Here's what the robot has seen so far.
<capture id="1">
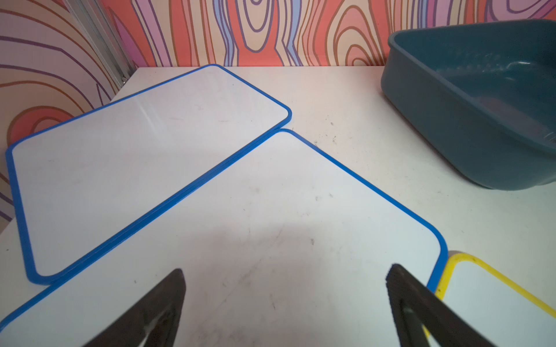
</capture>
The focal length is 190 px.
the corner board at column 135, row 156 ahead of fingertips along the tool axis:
147 mm
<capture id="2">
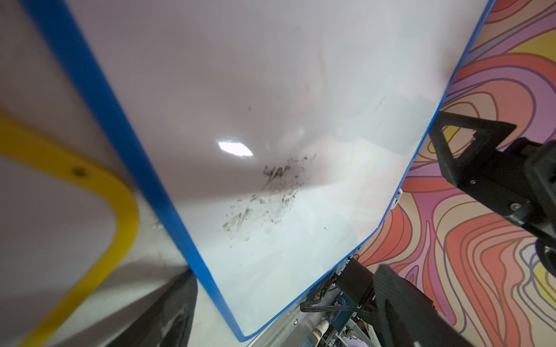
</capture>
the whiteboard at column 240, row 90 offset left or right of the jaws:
Left 12 mm
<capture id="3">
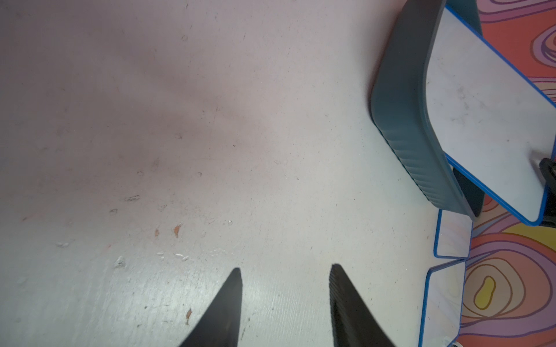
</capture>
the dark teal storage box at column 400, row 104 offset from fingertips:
Right 139 mm / up 51 mm / forward 167 mm
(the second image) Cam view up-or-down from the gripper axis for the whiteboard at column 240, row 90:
Up
